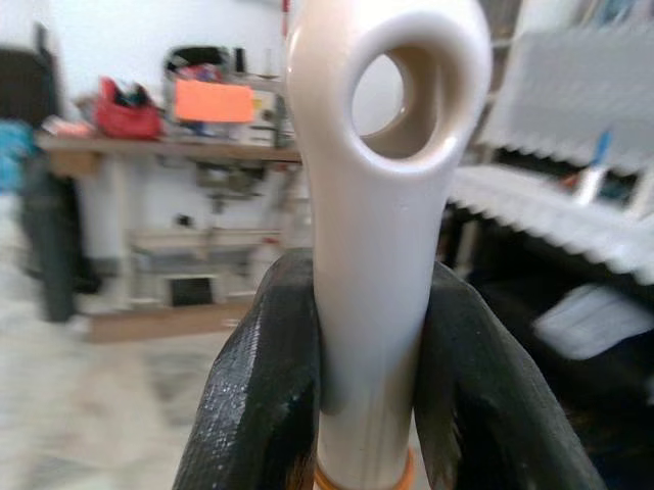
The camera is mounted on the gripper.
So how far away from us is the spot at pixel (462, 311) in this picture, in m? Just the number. 0.070
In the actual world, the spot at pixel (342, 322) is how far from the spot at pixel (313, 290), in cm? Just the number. 0.8
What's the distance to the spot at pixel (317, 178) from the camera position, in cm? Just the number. 6.3
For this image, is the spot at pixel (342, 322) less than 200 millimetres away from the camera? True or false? true
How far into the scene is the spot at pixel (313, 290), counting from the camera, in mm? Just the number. 74
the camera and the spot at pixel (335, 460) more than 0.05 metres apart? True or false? true
